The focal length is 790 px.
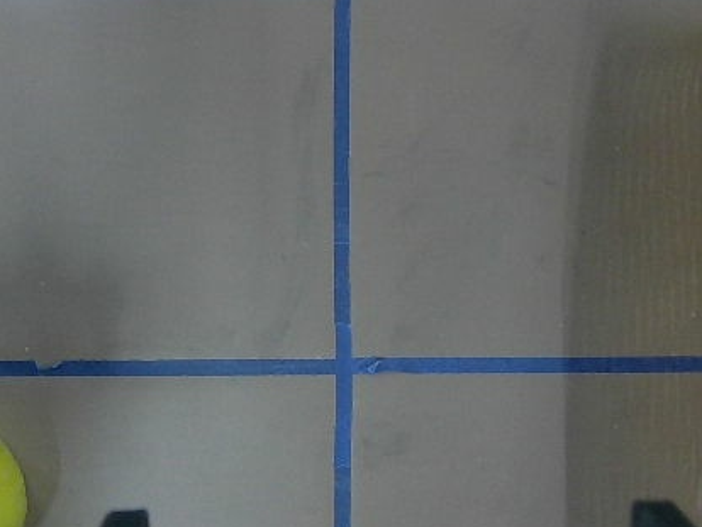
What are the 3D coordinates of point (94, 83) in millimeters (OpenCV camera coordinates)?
(-160, -112, 482)

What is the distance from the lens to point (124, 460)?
0.483m

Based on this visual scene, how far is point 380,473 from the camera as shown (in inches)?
19.23

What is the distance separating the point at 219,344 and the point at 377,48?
0.209 meters

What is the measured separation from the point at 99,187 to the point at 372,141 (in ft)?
0.563

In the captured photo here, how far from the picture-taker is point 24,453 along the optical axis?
0.481m

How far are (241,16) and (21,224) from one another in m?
0.188

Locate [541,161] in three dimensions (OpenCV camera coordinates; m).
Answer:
(0.119, -0.063, 0.493)

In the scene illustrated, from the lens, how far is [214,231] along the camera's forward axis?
485 millimetres

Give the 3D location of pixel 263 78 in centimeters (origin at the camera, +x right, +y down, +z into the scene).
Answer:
(-5.4, -11.5, 48.6)

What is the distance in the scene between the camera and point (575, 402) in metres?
0.493

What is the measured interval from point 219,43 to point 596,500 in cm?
36.7

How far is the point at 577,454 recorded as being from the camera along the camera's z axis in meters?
0.493

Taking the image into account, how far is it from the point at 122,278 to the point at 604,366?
0.303 m

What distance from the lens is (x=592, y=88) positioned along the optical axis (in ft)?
1.621

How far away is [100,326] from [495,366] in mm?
245

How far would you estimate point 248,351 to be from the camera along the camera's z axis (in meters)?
0.486

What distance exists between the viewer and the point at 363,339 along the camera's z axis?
488 mm
